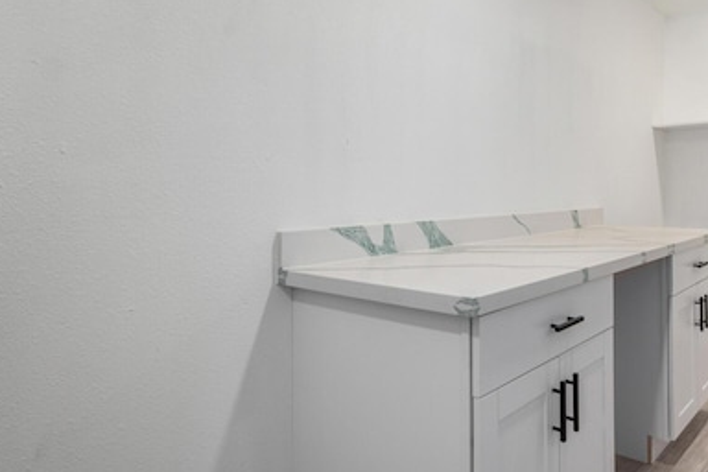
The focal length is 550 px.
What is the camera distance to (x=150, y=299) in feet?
3.97

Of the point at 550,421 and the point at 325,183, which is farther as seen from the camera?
the point at 325,183

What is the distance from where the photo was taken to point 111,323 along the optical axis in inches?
45.9

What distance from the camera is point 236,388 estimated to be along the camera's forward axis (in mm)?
1345

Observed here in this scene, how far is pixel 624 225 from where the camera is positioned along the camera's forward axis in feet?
9.24

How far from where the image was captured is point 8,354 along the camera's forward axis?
1058 millimetres

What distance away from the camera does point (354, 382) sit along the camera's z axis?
123cm

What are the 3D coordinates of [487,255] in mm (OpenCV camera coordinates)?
(399, 57, 1571)

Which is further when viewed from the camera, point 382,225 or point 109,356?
point 382,225

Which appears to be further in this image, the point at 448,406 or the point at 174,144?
the point at 174,144

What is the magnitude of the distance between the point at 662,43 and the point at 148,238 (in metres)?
3.50

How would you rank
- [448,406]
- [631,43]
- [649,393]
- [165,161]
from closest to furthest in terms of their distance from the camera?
[448,406]
[165,161]
[649,393]
[631,43]

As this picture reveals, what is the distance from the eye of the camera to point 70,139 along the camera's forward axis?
110 cm

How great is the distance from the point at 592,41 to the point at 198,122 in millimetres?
2154

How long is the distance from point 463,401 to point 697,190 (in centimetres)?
306

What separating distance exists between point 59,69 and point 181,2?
29cm

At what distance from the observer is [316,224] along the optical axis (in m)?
1.48

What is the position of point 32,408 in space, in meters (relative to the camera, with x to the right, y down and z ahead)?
(-0.55, 0.30, 1.09)

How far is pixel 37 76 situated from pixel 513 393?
1.07 metres

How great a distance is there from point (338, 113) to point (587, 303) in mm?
838

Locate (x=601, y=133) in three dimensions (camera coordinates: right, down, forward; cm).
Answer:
(131, -54, 268)

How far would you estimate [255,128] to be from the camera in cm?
135

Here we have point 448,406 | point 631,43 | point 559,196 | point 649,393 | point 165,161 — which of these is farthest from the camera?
point 631,43
